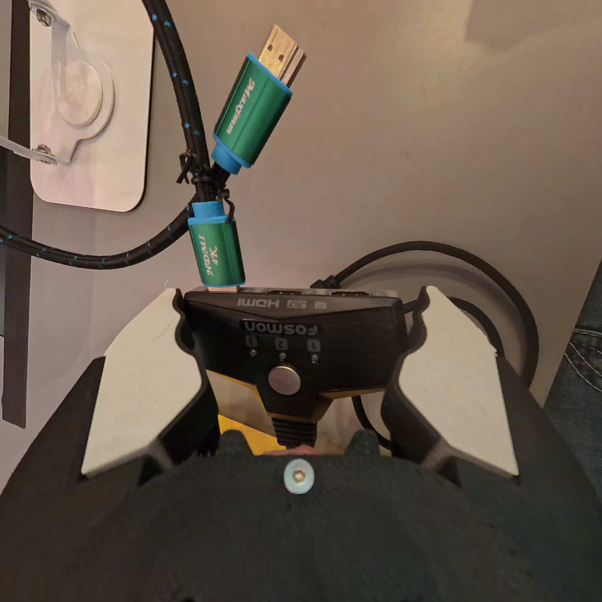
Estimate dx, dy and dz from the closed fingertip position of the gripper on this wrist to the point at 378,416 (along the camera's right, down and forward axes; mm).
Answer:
(72, 118, 92)

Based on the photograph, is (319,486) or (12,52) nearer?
(319,486)

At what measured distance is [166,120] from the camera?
25.9 centimetres

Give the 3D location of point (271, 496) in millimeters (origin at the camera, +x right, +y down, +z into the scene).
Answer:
(-5, 36, 46)

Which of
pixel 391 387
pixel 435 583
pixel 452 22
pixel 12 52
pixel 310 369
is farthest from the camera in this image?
pixel 12 52

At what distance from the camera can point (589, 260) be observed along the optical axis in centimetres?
18.3

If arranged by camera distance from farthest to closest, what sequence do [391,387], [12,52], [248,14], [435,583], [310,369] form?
[12,52]
[248,14]
[310,369]
[391,387]
[435,583]

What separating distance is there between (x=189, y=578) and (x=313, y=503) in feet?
0.069

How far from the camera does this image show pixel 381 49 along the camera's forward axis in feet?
0.667

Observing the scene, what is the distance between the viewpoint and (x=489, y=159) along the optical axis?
0.632 feet

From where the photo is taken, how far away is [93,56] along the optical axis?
0.866 ft

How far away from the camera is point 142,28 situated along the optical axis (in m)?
0.251

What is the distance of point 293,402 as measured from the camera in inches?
4.30

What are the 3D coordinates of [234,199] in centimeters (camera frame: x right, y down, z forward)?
(-6.5, -10.0, 24.9)

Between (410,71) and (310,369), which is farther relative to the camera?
(410,71)

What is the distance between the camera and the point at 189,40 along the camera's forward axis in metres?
0.243

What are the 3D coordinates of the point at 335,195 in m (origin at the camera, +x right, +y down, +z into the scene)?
(0.031, -0.094, 0.225)

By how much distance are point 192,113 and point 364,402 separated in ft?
0.785

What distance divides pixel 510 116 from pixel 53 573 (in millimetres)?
302

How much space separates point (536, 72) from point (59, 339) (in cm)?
55.1

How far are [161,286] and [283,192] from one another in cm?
17.0

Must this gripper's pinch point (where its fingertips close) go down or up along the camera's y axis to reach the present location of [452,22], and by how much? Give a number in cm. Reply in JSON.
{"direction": "up", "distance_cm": 19.8}

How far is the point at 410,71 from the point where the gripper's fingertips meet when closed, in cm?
20.0

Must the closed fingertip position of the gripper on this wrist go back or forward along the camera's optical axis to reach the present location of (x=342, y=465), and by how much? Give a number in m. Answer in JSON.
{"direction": "back", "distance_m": 0.092}

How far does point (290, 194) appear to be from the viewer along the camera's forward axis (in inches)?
9.24

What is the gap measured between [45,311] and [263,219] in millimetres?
326
